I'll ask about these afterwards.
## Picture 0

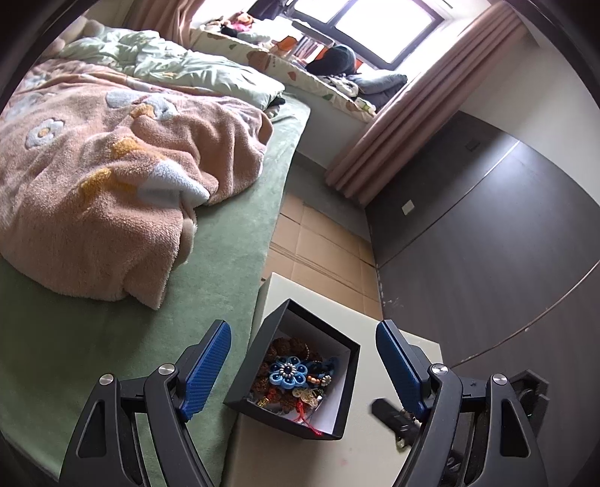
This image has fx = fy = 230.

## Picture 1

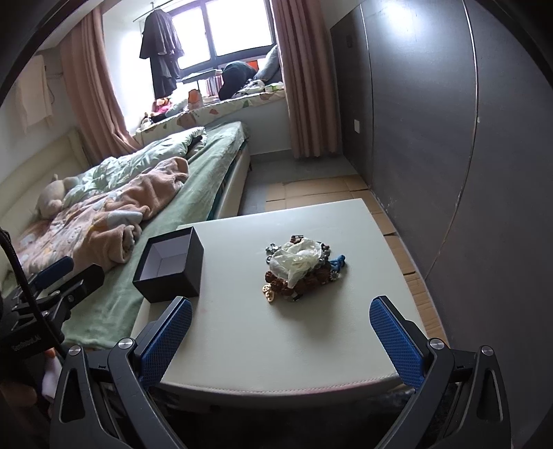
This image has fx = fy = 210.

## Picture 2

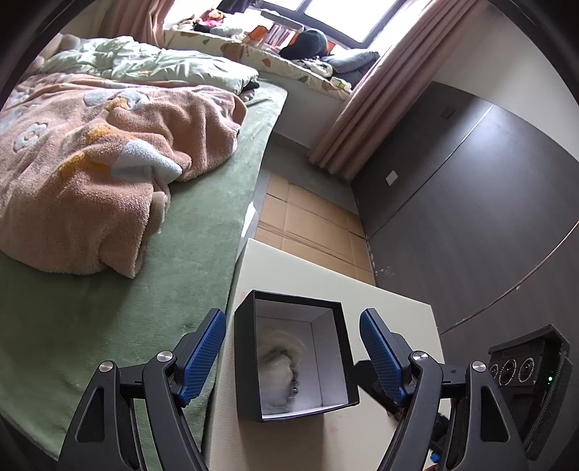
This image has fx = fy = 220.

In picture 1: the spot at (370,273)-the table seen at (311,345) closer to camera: the table seen at (311,345)
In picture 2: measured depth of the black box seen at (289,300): 21.6 centimeters
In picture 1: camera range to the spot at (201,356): 23.4 centimeters
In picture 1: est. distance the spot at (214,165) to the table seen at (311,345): 80.5 centimeters
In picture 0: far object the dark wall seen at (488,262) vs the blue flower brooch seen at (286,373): the dark wall
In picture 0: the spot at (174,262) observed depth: 20.8 centimeters
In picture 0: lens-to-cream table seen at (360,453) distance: 21.1 centimeters
